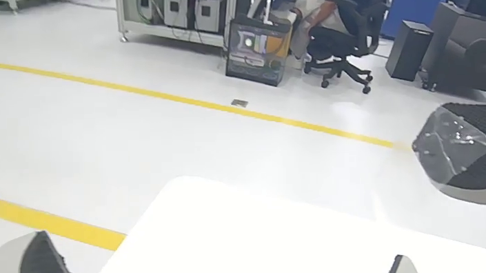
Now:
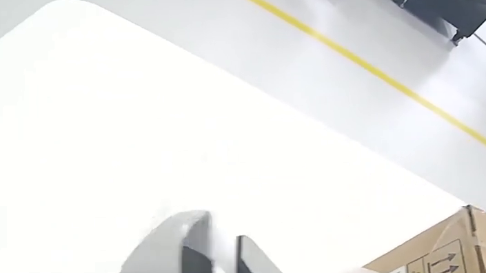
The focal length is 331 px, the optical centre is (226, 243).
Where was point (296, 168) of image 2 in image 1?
[364, 262]
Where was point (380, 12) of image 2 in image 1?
[409, 99]
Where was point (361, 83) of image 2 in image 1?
[412, 166]
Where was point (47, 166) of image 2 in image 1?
out of view
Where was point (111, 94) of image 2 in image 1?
[218, 235]
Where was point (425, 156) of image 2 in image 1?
out of view
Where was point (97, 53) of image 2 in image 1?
[204, 209]
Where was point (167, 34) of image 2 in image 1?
[232, 168]
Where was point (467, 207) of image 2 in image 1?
out of view
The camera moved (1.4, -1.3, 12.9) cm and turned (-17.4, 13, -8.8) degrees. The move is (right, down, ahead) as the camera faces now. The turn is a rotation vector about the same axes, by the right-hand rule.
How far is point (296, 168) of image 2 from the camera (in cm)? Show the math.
In image 1: (364, 262)
Lens distortion: small
With the camera's turn undone = (364, 262) rotated by (17.4, -13, 8.8) degrees = (287, 177)
Shift in x = 287 - 296 = -9 px, too small to triangulate
Depth by eye ≈ 43.2 cm
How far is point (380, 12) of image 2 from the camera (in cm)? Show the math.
In image 1: (409, 99)
Lens distortion: too large to triangulate
Depth by eye ≈ 255.3 cm
